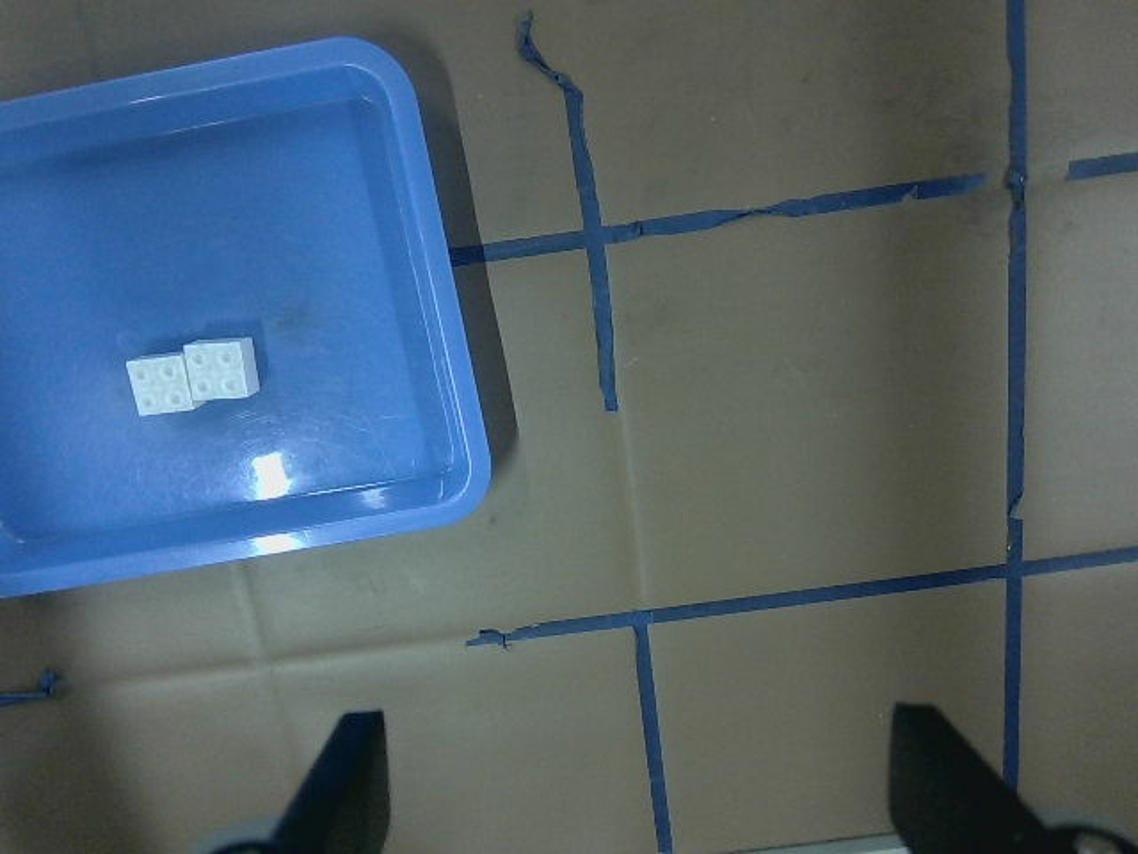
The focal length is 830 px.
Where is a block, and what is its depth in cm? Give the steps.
Location: (223, 365)
Endpoints: (189, 372), (254, 366)
Apparent size = √((254 - 189)² + (372 - 366)²) = 65 px
Actual size ≈ 3.5 cm
Distance from the camera = focal length · actual size / apparent size = 830 · 3.5 / 65 = 44.7 cm
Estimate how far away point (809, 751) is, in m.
0.55
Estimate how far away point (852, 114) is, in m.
0.45
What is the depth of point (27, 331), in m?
0.48
